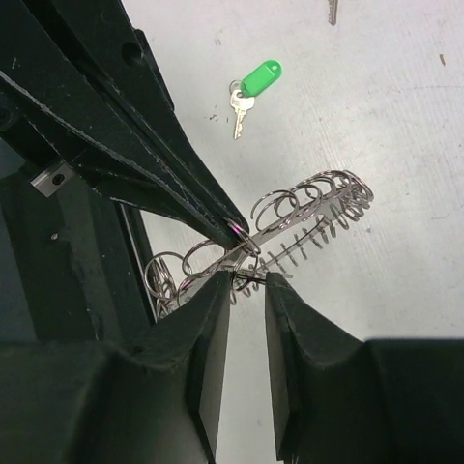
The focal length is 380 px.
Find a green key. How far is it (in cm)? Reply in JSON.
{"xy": [262, 77], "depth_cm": 39.5}
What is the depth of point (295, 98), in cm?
39.6
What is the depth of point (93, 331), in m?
0.417
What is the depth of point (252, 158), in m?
0.400
